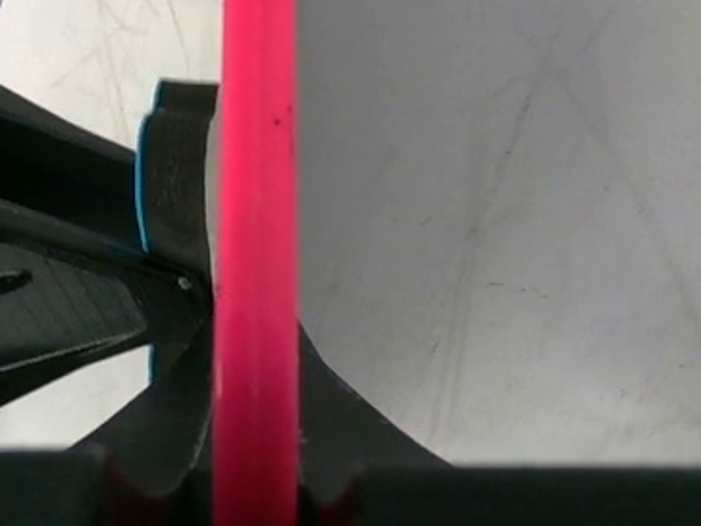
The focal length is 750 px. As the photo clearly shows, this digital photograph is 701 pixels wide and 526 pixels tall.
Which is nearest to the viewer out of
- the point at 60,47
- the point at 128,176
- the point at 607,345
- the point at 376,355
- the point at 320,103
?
the point at 128,176

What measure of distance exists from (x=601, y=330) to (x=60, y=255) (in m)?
0.155

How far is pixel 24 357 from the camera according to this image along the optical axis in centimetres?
14.9

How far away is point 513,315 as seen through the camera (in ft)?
0.808

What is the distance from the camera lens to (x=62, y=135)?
0.166 metres

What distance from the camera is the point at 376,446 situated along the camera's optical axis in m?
0.081

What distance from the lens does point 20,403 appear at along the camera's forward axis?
485 millimetres

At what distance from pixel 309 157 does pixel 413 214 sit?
0.221 ft

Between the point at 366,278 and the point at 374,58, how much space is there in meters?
0.091

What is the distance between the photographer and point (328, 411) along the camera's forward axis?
9.2 cm

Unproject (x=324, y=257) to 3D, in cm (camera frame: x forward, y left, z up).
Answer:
(30.9, 1.1, 0.3)

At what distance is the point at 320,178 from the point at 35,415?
277mm

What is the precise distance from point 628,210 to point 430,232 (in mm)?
70

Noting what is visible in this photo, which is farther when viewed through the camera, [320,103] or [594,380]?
[320,103]

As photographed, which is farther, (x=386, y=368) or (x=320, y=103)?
(x=320, y=103)

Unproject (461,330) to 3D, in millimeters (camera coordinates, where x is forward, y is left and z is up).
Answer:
(258, -36, -22)

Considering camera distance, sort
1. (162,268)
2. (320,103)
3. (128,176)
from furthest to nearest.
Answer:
(320,103) > (128,176) > (162,268)

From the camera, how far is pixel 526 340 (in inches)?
9.52

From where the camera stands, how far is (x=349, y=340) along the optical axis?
0.957ft

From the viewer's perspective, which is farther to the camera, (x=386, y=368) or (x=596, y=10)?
(x=386, y=368)

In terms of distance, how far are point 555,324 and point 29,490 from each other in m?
0.218

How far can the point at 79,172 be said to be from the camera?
0.170 m

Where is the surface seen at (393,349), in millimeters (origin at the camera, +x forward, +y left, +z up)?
(277, -15, -31)
